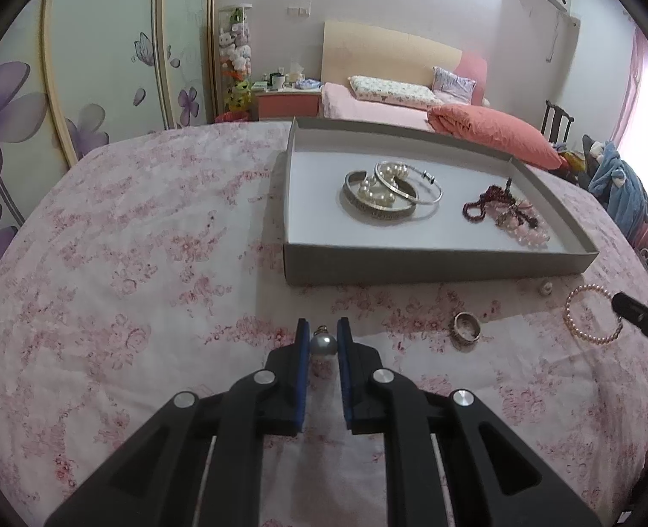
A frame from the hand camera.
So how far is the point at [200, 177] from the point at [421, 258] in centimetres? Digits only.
21.6

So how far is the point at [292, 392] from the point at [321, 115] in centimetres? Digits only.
181.7

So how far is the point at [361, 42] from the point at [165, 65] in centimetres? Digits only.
142.4

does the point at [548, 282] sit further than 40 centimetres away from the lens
nope

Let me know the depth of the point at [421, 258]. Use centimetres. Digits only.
14.2

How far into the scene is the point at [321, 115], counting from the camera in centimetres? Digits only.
156.4

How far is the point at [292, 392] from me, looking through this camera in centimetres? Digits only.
7.0

